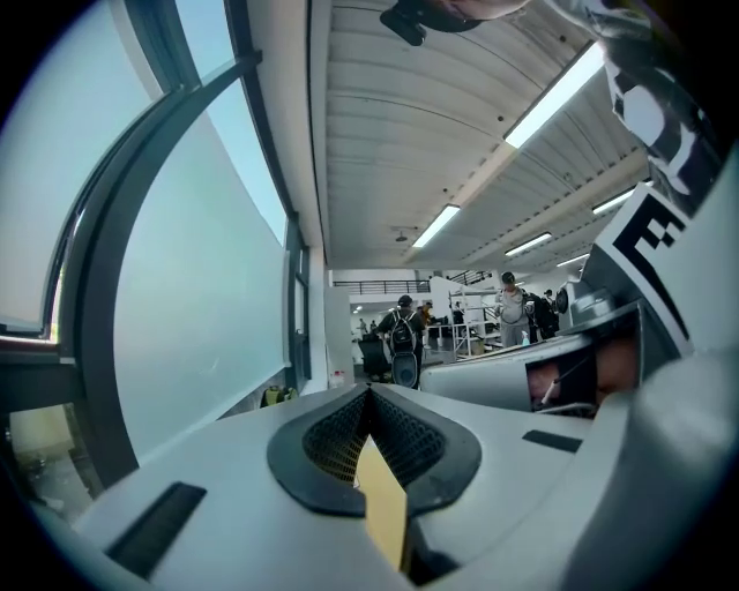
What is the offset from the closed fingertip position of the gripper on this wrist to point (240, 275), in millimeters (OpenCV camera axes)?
(-743, -199, 772)

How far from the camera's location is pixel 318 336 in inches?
99.87

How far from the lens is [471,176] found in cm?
170.4

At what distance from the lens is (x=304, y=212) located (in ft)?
6.52

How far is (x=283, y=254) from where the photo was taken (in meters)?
1.72

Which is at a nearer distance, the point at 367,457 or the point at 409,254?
the point at 367,457

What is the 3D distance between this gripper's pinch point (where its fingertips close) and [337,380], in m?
2.49

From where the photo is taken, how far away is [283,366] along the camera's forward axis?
1523mm

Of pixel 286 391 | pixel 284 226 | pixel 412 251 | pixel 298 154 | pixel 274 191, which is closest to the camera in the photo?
pixel 286 391

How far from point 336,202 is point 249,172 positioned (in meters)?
1.44

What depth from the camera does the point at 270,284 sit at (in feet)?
4.47

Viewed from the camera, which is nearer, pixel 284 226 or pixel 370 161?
pixel 370 161

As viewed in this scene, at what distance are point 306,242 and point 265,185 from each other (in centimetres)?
154.2

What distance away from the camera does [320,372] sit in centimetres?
242.7

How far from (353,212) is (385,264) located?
1.89m

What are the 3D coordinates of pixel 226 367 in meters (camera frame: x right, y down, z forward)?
(-0.679, 0.327, 0.681)

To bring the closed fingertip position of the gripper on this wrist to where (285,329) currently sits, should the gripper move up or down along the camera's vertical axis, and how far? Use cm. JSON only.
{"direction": "down", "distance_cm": 24.0}

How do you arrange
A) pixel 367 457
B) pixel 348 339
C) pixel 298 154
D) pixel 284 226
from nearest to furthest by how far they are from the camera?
pixel 367 457 → pixel 298 154 → pixel 284 226 → pixel 348 339

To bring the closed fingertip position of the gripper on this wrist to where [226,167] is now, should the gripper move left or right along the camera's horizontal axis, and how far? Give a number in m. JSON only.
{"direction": "left", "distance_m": 0.725}

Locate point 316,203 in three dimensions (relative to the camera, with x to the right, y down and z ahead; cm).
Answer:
(-59.8, -114.9, 187.9)

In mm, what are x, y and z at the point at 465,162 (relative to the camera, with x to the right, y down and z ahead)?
(1114, -1565, 1516)

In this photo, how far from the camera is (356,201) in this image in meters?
2.22

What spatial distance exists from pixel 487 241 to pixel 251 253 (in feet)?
14.31

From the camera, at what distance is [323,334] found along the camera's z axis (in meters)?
2.56

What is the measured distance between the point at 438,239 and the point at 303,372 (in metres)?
3.47

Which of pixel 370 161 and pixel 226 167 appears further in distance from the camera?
pixel 370 161

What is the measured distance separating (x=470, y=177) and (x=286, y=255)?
240.1 cm
